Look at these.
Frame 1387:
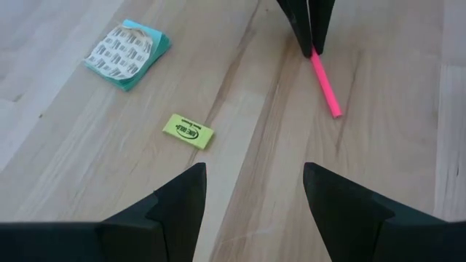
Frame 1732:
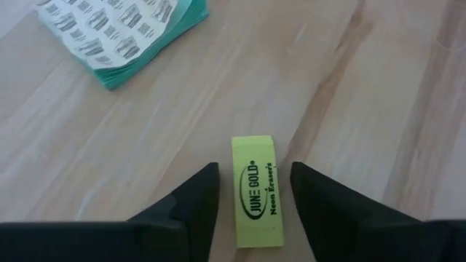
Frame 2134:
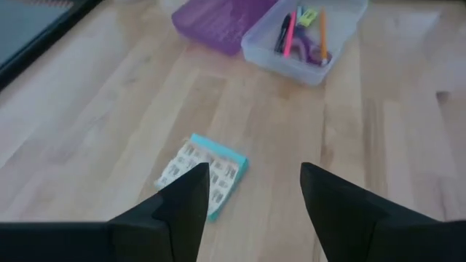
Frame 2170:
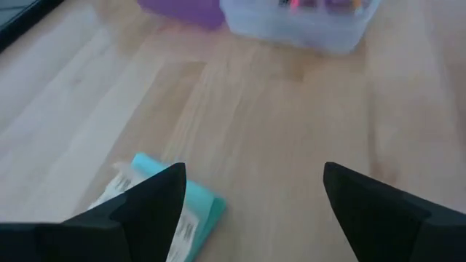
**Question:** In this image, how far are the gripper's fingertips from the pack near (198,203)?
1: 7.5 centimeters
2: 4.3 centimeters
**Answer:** 2

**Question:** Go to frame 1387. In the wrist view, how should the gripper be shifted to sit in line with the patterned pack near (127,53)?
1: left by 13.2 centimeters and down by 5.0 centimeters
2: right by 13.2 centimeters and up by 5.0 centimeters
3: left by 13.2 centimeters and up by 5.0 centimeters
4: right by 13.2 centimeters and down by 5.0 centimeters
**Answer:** 3

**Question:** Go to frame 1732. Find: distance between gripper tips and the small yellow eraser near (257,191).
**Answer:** 0.8 centimeters

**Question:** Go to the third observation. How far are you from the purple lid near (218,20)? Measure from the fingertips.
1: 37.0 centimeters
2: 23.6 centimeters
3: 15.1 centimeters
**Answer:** 1

